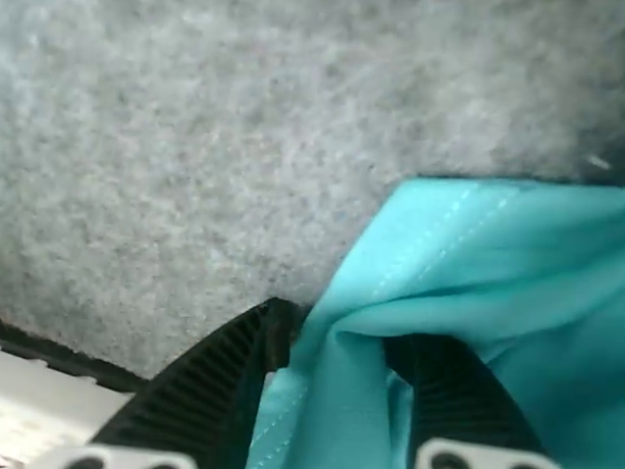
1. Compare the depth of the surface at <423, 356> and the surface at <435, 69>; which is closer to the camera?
It looks like the surface at <435, 69> is nearer.
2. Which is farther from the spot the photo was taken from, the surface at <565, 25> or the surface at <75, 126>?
The more distant is the surface at <75, 126>.
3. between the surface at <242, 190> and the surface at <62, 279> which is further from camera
The surface at <62, 279> is further.
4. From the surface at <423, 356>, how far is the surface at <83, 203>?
Straight line: 8.1 cm.
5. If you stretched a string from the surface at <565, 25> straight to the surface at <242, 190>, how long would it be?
Roughly 6.0 cm.
